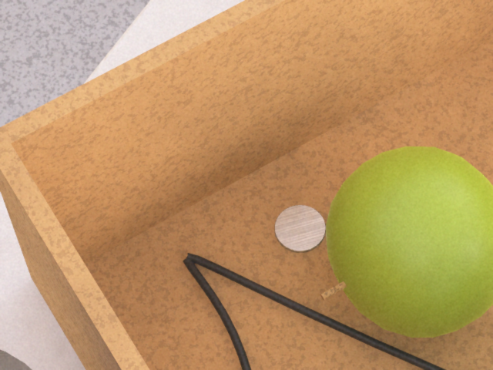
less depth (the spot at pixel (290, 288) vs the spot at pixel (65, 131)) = The spot at pixel (65, 131).
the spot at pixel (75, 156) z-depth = 579 mm.
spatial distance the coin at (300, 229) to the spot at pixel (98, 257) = 84 mm.
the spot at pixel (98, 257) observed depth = 656 mm.
